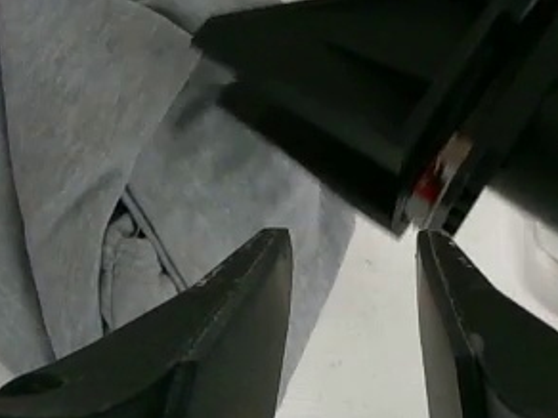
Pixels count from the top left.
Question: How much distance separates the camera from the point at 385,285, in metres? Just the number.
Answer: 0.485

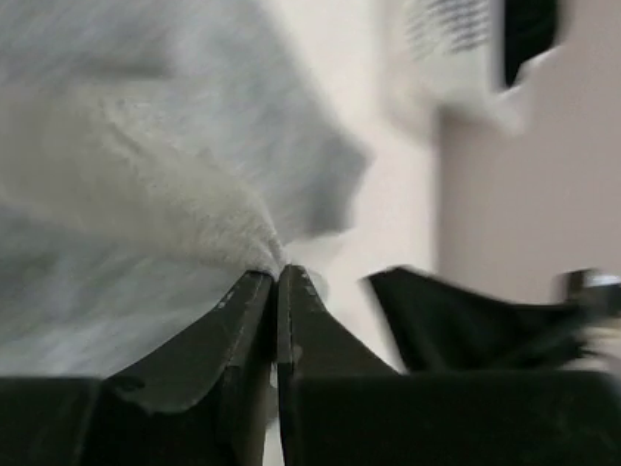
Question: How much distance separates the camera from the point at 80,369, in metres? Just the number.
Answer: 0.259

